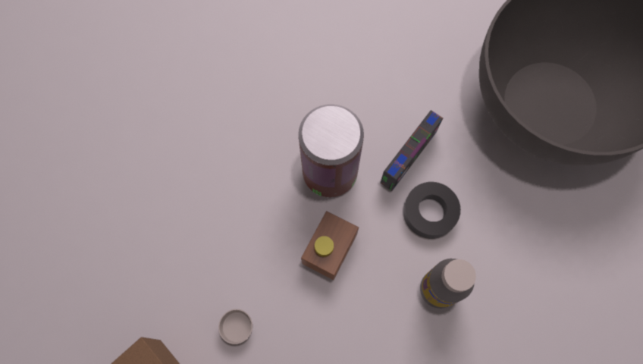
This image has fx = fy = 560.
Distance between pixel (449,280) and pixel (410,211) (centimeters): 12.5
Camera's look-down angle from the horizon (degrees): 72
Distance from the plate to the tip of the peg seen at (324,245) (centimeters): 1.2
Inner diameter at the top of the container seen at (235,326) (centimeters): 3.5
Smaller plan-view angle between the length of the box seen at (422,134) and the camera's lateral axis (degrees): 53
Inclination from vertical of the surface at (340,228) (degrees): 90
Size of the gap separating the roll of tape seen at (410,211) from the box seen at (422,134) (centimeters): 1.9
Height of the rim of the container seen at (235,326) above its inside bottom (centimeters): 1.2
